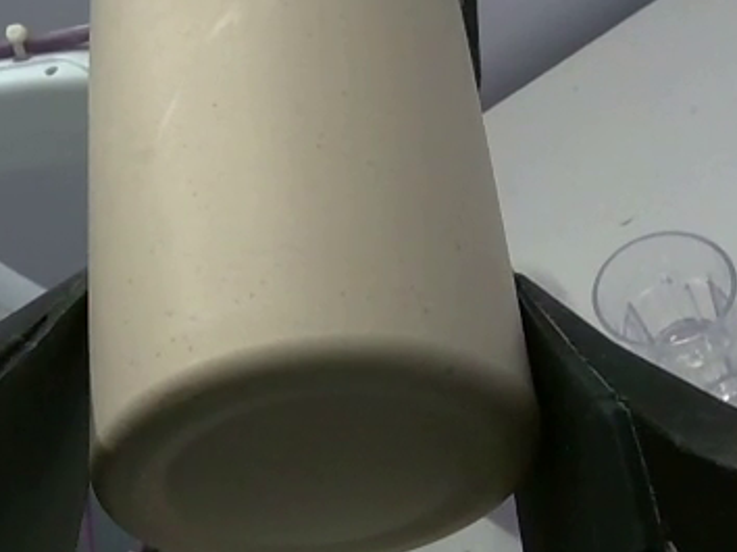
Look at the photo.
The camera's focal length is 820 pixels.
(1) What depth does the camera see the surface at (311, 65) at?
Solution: ~11.4 cm
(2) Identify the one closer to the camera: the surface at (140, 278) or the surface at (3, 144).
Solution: the surface at (140, 278)
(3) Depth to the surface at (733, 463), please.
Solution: ~6.7 cm
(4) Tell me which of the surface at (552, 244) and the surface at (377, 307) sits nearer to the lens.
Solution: the surface at (377, 307)
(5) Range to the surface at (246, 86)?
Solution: ~11.2 cm
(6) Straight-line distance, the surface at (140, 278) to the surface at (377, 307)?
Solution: ~3.2 cm
